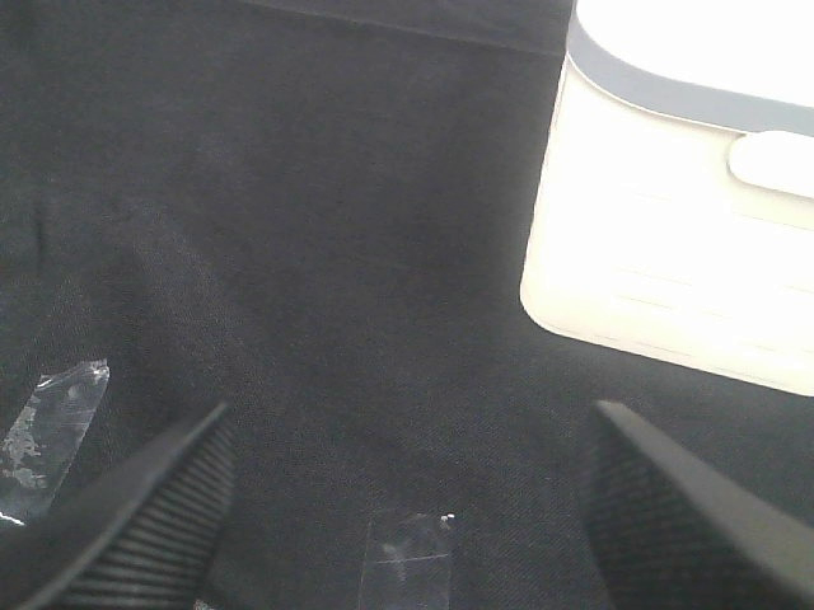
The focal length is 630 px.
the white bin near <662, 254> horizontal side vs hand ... Right.
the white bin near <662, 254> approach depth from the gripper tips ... 21.4 cm.
